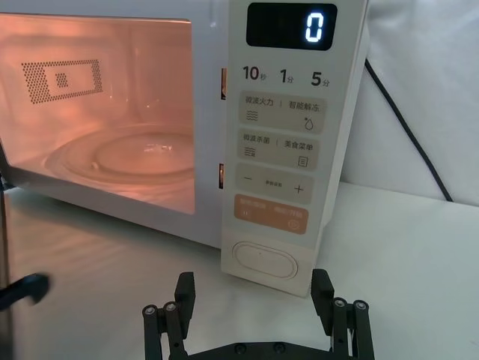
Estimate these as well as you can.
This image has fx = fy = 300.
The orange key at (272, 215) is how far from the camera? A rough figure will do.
228 millimeters

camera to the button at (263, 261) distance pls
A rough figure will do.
250 millimeters

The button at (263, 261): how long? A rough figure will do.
57 millimeters

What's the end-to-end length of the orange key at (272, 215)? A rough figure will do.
58 millimeters

